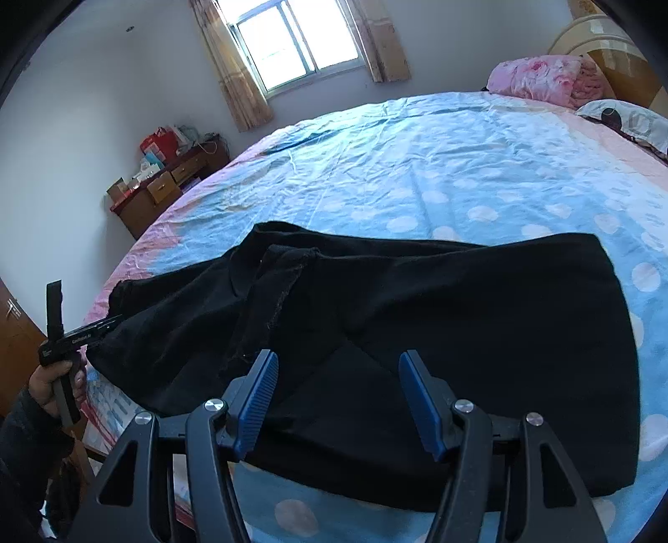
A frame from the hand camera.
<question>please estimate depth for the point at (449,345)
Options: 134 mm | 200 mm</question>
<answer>134 mm</answer>
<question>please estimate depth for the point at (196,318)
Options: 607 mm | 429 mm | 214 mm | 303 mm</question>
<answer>214 mm</answer>
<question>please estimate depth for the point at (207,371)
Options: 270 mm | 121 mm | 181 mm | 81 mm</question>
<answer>181 mm</answer>
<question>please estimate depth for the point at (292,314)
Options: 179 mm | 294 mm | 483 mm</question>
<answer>179 mm</answer>
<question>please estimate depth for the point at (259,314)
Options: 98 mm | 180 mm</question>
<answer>180 mm</answer>
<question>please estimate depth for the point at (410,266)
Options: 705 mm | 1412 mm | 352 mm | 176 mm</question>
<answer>176 mm</answer>
